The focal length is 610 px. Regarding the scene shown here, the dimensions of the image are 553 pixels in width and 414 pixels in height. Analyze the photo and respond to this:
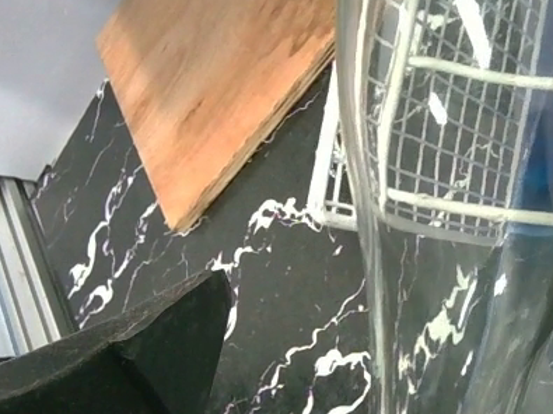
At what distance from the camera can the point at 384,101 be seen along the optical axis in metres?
0.121

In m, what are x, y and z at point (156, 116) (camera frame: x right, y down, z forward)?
(-0.087, -0.068, 0.485)

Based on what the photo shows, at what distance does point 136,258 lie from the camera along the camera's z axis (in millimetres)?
496

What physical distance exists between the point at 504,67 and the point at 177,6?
416mm

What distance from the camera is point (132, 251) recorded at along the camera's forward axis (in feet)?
1.646

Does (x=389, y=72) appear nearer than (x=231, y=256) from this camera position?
Yes

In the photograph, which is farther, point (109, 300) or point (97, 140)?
point (97, 140)

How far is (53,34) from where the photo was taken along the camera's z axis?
606 millimetres

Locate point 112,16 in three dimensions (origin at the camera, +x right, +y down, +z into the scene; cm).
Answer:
(-13.6, -16.4, 55.6)

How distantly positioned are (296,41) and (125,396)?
0.317 m

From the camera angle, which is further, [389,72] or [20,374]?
[389,72]

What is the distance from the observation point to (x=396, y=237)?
4.96 inches

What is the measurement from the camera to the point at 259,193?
40.8cm

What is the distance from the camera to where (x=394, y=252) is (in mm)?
127

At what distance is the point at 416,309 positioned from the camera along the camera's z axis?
0.419 ft

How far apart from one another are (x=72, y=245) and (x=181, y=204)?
0.166m

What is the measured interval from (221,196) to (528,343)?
325 mm
